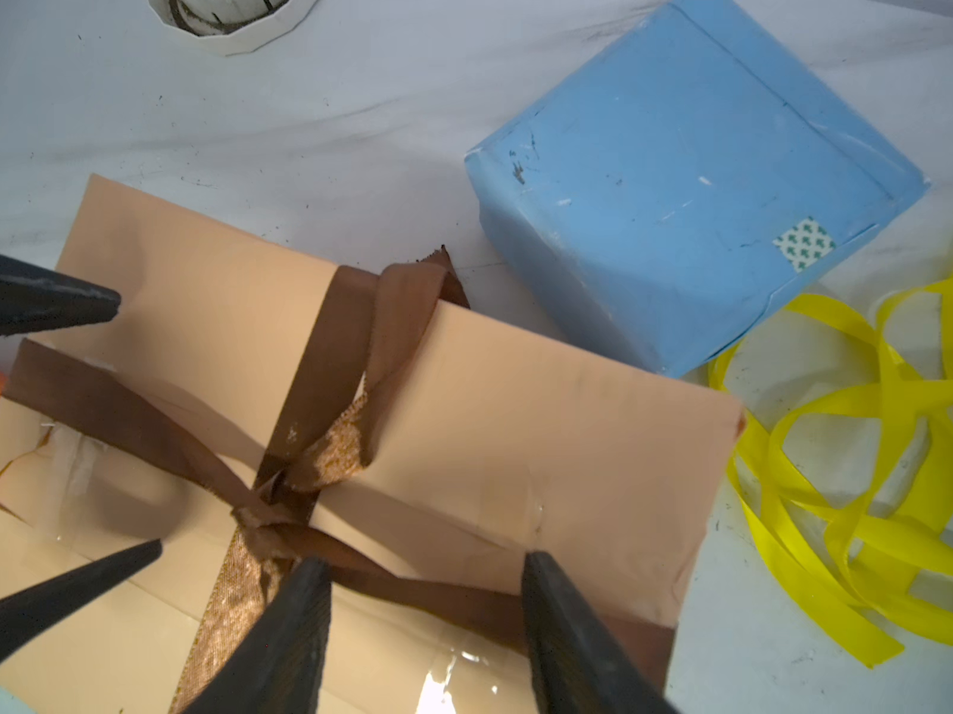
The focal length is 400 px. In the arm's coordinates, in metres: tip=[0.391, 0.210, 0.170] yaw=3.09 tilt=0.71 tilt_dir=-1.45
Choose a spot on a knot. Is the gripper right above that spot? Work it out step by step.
Knot: pixel (276, 519)
Going straight down, the gripper lands at: (433, 556)
Offset right in the image ≈ -0.047 m
Offset up in the image ≈ 0.009 m
Image right, in the arm's axes = (cos(yaw), sin(yaw)) = (cos(3.09), sin(3.09)) = (-0.999, 0.052)
Image up, in the arm's axes = (-sin(yaw), cos(yaw)) = (-0.052, -0.999)
Move = offset right × image right + offset up × image up = -0.047 × (-0.999, 0.052) + 0.009 × (-0.052, -0.999) = (0.046, -0.011) m
Target = tip + move = (0.391, 0.210) + (0.046, -0.011) = (0.437, 0.199) m
Length of the move = √(0.046² + (-0.011)²) = 0.047 m
Lined up (within 0.02 m)? 0.047 ≥ 0.02, so no
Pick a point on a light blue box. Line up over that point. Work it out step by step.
Light blue box: pixel (691, 186)
Going straight down, the gripper lands at: (433, 556)
Offset right in the image ≈ 0.107 m
Offset up in the image ≈ 0.132 m
Image right, in the arm's axes = (cos(yaw), sin(yaw)) = (cos(3.09), sin(3.09)) = (-0.999, 0.052)
Image up, in the arm's axes = (-sin(yaw), cos(yaw)) = (-0.052, -0.999)
Move = offset right × image right + offset up × image up = 0.107 × (-0.999, 0.052) + 0.132 × (-0.052, -0.999) = (-0.114, -0.126) m
Target = tip + move = (0.391, 0.210) + (-0.114, -0.126) = (0.277, 0.084) m
Length of the move = √((-0.114)² + (-0.126)²) = 0.170 m
Lined up before the move (within 0.02 m)? 0.170 ≥ 0.02, so no
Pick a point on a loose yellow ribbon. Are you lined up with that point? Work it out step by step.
Loose yellow ribbon: pixel (877, 463)
Going straight down, the gripper lands at: (433, 556)
Offset right in the image ≈ 0.197 m
Offset up in the image ≈ 0.022 m
Image right, in the arm's axes = (cos(yaw), sin(yaw)) = (cos(3.09), sin(3.09)) = (-0.999, 0.052)
Image up, in the arm's axes = (-sin(yaw), cos(yaw)) = (-0.052, -0.999)
Move = offset right × image right + offset up × image up = 0.197 × (-0.999, 0.052) + 0.022 × (-0.052, -0.999) = (-0.198, -0.012) m
Target = tip + move = (0.391, 0.210) + (-0.198, -0.012) = (0.193, 0.198) m
Length of the move = √((-0.198)² + (-0.012)²) = 0.198 m
Lined up (within 0.02 m)? 0.198 ≥ 0.02, so no
